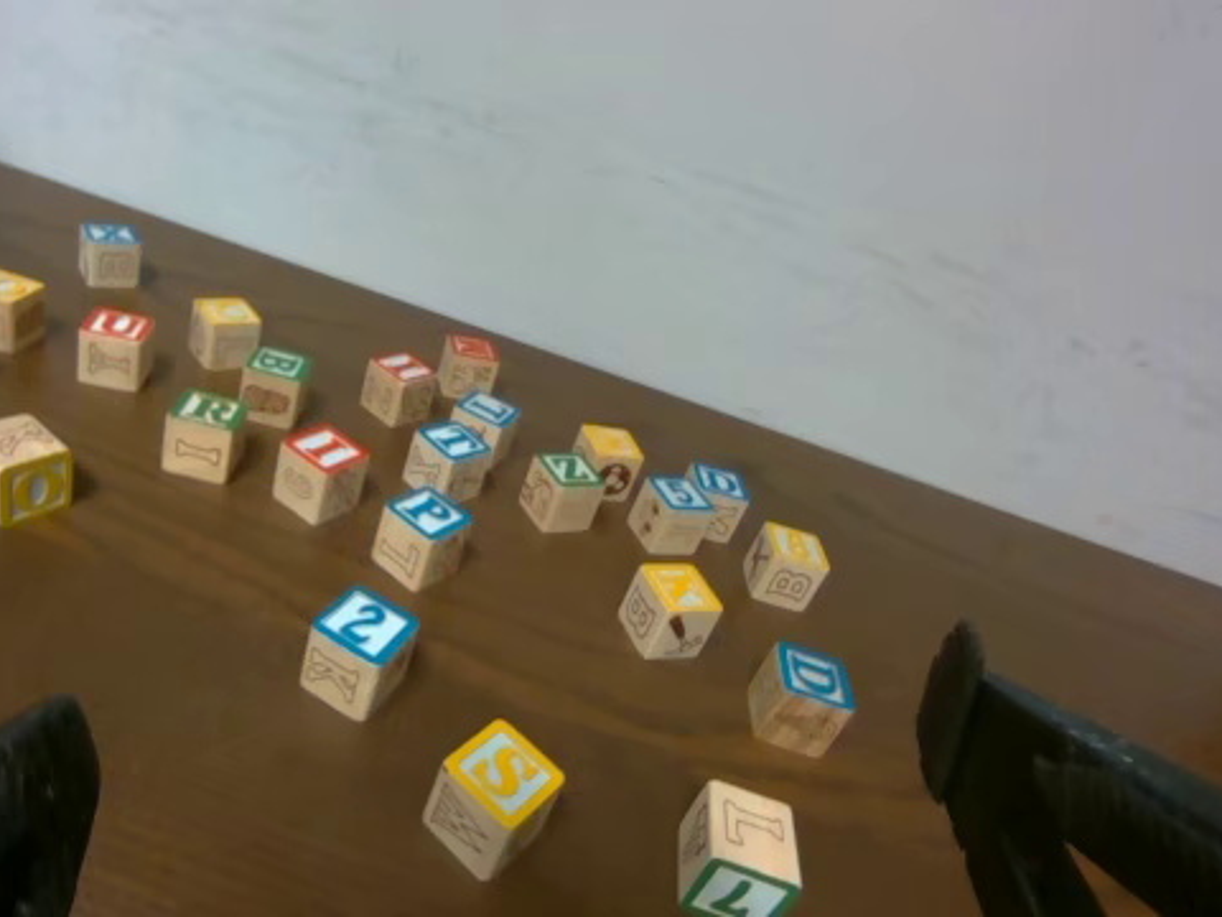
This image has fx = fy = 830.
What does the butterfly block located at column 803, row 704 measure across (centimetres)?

About 4.0 cm

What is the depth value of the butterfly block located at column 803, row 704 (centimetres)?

About 33.2 cm

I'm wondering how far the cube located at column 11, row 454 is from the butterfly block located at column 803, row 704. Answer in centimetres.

About 32.7 cm

